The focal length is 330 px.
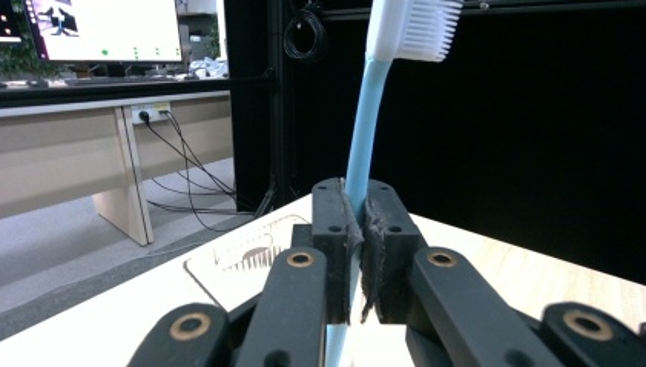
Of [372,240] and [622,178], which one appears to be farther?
[622,178]

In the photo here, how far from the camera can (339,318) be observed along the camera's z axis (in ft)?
0.272

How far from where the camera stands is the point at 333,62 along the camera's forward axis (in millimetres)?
1214

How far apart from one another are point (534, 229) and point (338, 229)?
107.0 cm

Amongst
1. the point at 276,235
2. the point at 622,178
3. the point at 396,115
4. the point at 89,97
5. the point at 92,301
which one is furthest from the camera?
the point at 396,115

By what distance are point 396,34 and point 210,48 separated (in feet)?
13.293

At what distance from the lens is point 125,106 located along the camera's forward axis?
1.358 m

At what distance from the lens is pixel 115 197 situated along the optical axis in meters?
1.651

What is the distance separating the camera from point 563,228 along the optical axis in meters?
0.906

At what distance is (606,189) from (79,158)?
1.748 m

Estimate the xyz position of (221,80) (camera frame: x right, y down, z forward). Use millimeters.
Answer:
(-349, -355, 1147)

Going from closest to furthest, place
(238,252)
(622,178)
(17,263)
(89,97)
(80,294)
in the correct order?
(238,252) < (622,178) < (89,97) < (80,294) < (17,263)

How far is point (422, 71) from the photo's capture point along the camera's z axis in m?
1.020

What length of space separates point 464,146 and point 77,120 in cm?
139.8

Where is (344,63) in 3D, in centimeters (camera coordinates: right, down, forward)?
(7.7, -42.8, 118.9)

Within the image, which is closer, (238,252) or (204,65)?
(238,252)

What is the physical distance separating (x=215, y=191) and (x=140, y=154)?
68.0 cm

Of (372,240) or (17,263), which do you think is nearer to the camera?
(372,240)

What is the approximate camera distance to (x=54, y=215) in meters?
1.910

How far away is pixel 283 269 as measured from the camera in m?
0.068

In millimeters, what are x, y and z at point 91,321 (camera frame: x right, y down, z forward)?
(-235, 140, 335)

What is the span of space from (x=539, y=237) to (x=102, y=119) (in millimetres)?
1608

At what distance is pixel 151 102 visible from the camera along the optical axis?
1423mm
